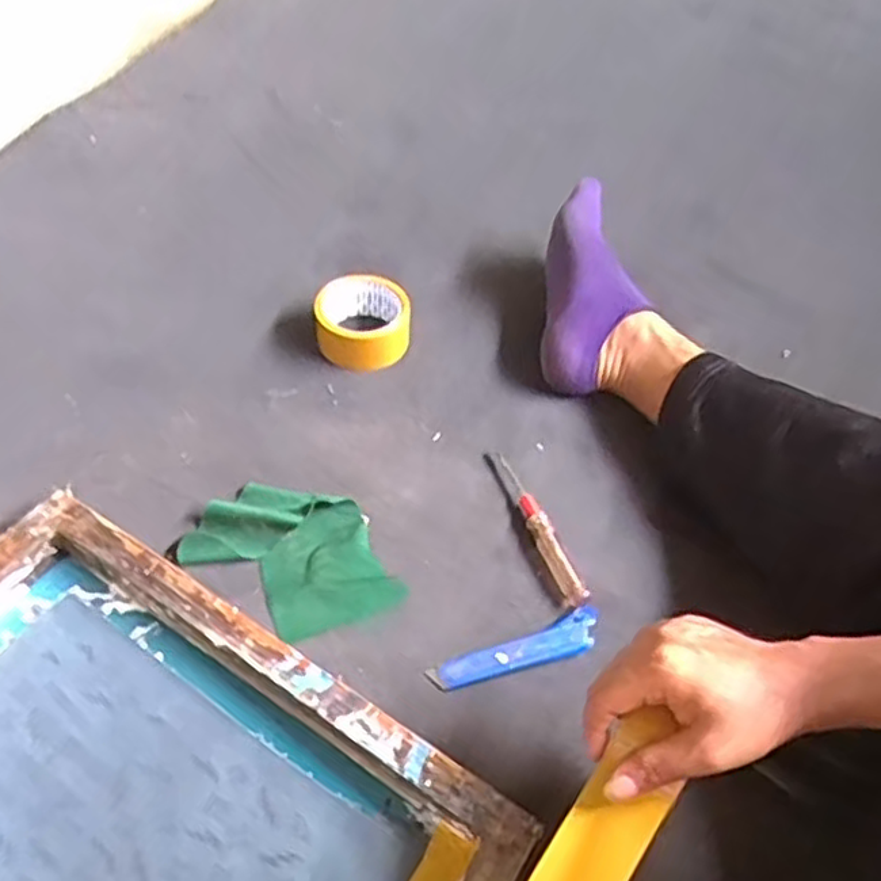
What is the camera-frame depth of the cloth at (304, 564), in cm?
69.3
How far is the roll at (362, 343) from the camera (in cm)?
84.4
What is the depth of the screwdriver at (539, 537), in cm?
72.5
